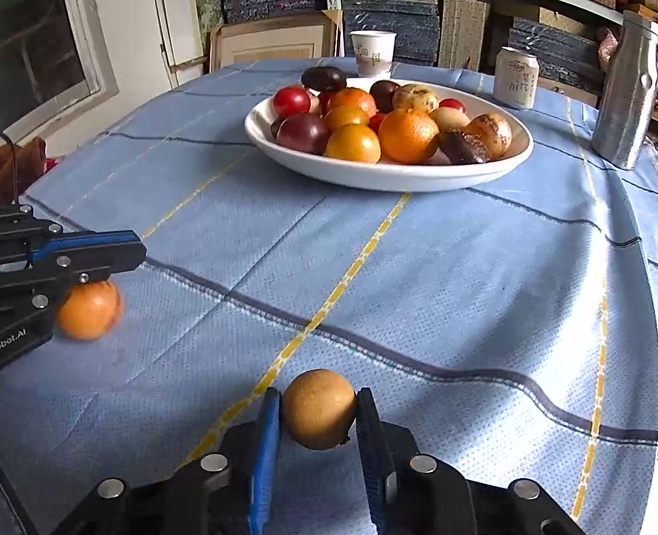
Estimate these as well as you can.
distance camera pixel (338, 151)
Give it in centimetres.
Around 23.6 centimetres.
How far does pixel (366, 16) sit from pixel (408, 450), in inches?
Straight line: 59.8 inches.
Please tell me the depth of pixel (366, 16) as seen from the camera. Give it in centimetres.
113.6 centimetres or so.
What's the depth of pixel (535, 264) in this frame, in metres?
I'd say 0.190 metres.
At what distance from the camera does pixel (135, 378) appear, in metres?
Its depth is about 0.144 metres.
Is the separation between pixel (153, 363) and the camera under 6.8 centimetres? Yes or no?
no
